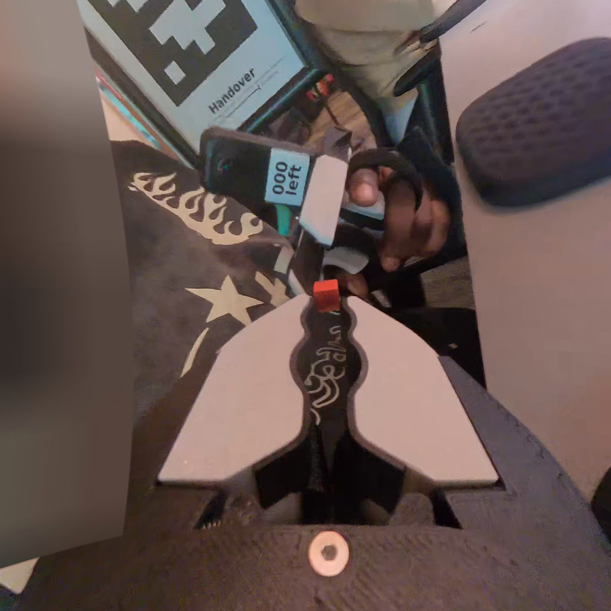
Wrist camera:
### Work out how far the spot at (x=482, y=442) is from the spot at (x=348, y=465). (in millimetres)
135 millimetres.

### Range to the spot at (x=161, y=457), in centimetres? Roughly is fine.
7 centimetres.

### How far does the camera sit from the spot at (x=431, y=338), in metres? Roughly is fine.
0.24 metres.

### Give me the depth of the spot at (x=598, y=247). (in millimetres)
168 millimetres.

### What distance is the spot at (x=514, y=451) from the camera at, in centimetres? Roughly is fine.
6 centimetres.

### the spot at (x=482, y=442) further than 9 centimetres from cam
No.

